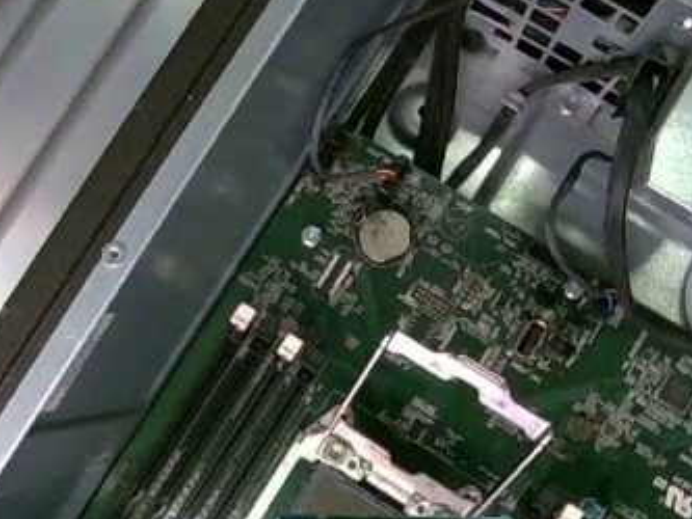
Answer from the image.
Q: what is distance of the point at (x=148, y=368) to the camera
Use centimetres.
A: 28.0
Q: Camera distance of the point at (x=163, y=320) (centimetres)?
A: 26.1
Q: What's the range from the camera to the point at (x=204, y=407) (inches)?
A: 12.2
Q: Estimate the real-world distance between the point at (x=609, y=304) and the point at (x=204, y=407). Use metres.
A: 0.152
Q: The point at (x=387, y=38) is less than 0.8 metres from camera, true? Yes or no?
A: yes
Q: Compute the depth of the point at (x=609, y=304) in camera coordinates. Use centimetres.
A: 29.5
